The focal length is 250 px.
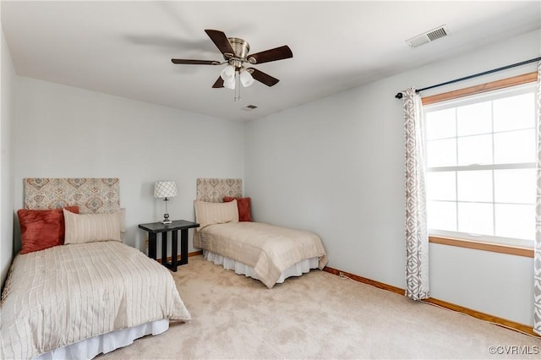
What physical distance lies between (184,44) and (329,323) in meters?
2.85

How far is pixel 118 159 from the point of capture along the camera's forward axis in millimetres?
3736

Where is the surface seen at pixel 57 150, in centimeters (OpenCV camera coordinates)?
(-275, -39, 327)

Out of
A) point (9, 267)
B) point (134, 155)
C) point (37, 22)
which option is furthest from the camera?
point (134, 155)

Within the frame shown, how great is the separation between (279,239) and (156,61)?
8.28 feet

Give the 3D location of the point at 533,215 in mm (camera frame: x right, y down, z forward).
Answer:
(2282, 304, 2201)

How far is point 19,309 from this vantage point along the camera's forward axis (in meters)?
1.59

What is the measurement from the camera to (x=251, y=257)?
10.8 ft

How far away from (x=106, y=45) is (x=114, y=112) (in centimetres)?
160

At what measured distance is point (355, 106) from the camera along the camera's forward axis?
3.39 m

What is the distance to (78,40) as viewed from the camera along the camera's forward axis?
7.38 feet

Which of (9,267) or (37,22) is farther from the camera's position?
(9,267)

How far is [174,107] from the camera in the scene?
429 centimetres

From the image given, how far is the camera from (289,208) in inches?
171

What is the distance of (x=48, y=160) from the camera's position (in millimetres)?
3215

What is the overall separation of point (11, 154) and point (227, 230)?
265 centimetres

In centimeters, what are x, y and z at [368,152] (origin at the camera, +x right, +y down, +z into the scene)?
(125, -35, 325)

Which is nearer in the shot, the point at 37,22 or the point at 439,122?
the point at 37,22

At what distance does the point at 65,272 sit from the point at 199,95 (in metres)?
2.60

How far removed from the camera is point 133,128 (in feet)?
12.7

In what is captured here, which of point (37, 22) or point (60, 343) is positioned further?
point (37, 22)

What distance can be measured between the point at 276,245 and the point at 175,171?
222cm

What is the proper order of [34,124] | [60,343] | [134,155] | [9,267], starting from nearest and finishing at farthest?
[60,343] < [9,267] < [34,124] < [134,155]
